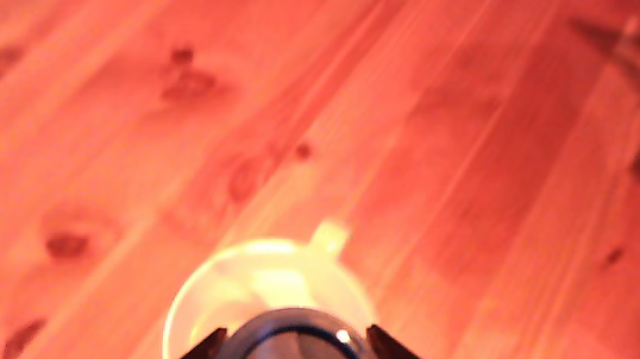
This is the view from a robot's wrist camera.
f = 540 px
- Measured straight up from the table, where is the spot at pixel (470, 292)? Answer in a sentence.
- The spot at pixel (470, 292) is 0.0 centimeters above the table.
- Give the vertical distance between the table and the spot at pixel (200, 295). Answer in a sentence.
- The spot at pixel (200, 295) is 6.7 centimeters above the table.
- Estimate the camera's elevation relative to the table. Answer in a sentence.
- The lens's height over the table is 27.4 centimeters.
